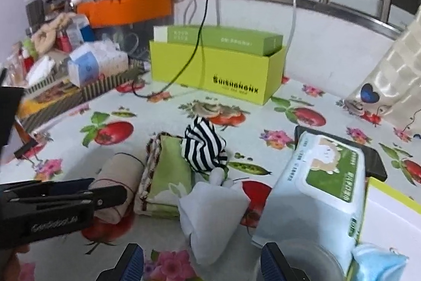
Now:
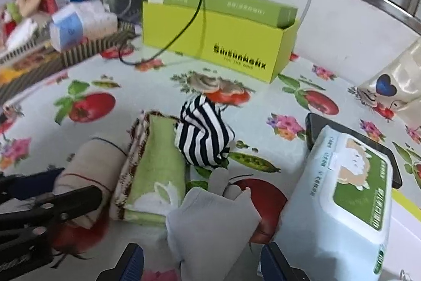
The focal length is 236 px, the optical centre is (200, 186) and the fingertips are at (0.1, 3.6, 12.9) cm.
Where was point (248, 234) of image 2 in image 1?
[240, 214]
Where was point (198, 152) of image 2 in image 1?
[199, 158]
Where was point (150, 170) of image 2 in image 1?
[164, 175]
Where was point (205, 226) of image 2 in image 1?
[207, 211]
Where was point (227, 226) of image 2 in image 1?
[224, 210]
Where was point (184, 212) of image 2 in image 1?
[191, 200]
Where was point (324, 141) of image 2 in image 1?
[301, 142]
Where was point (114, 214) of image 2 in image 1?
[138, 207]
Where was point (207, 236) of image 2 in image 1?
[209, 219]
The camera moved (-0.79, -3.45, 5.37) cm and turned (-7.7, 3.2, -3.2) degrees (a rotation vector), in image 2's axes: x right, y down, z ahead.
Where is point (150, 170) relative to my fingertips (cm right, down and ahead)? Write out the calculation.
Match in image 1: (164, 175)
Lens distortion: small
Corrected for the turn = (164, 175) rotated by (7.7, -3.2, 3.2) degrees = (151, 140)
Parallax in y = 140 - 170 = -30 px
Pixels from centre = 140 - 186 = -46 px
Depth = (focal length · move down - pixels from centre · move ahead) / parallax = (236 · (-3.45) - (-46) · 5.37) / (-30) = (-814.2 - (-247.02)) / (-30) = -567.18 / (-30) = 18.9 cm
Right of the camera = (x - centre x) · depth / focal length = (150 - 200) · 18.9 / 236 = -4.0 cm
Down from the camera = (y - centre y) · depth / focal length = (170 - 186) · 18.9 / 236 = -1.3 cm
Offset = (right, down, depth) - fingertips = (-4.0, -1.3, 18.9) - (0.1, 3.6, 12.9) = (-4.1, -4.9, 6.0) cm
Is that point where the fingertips would close? no
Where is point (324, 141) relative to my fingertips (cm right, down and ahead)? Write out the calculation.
Match in image 1: (301, 142)
Lens distortion: too large to triangulate
Estimated depth ≈ 18.2 cm
Right of the camera ≈ 10.8 cm
Down from the camera ≈ -3.9 cm
Offset = (right, down, depth) - fingertips = (10.8, -3.9, 18.2) - (0.1, 3.6, 12.9) = (10.7, -7.5, 5.3) cm
Is that point where the fingertips would close? no
